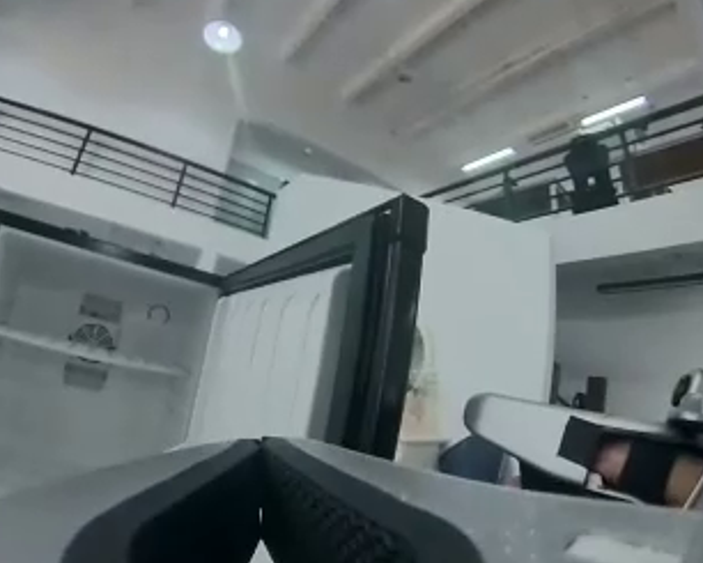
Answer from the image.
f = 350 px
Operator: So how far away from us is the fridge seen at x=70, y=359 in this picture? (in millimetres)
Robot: 549
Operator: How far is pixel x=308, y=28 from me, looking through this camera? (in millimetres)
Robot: 4924
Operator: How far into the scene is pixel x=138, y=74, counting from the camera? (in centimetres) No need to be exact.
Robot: 430
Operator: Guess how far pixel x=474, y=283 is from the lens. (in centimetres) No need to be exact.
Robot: 246
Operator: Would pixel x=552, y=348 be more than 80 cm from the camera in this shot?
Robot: yes
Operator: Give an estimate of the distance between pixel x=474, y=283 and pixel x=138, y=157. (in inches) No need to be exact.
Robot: 184
